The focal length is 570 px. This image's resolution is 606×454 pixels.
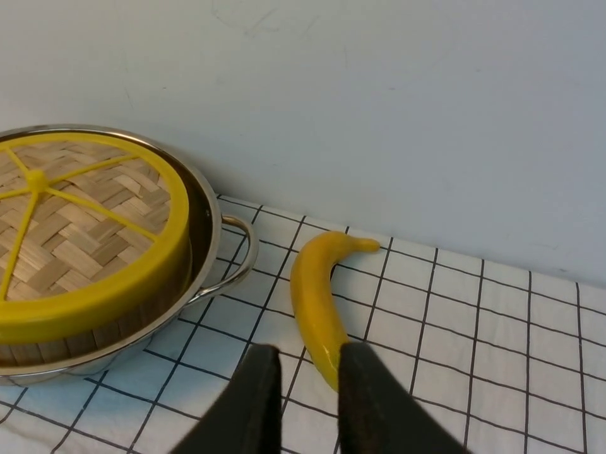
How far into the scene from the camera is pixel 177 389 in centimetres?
45.7

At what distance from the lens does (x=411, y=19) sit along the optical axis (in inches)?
17.87

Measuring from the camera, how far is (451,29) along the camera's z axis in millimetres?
452

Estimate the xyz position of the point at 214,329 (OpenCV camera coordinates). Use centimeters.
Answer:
(-7.8, 9.0, 50.1)

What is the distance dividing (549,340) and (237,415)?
0.51m

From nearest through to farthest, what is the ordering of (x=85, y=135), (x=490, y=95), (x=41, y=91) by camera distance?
1. (x=490, y=95)
2. (x=85, y=135)
3. (x=41, y=91)

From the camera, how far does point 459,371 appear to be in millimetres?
499

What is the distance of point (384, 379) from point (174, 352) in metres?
0.41

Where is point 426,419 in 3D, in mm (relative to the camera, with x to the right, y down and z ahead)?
(19, 29, 86)

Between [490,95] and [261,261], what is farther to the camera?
[261,261]

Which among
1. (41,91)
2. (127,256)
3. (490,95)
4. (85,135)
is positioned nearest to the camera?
(127,256)

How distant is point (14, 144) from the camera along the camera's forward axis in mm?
513

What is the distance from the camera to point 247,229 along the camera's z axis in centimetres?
48.0

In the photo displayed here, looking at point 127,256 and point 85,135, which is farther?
point 85,135

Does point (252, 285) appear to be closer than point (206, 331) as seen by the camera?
No

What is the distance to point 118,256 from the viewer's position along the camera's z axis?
418 millimetres

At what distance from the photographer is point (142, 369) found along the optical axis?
467 millimetres

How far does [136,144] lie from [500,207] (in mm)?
349

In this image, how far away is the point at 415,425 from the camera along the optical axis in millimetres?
83

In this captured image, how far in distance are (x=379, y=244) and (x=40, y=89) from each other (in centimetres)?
38.6

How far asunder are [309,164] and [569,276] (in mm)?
289

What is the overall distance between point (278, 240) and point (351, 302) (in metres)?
0.10

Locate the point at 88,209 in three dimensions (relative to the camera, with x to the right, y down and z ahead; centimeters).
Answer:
(-16.4, -1.4, 43.8)
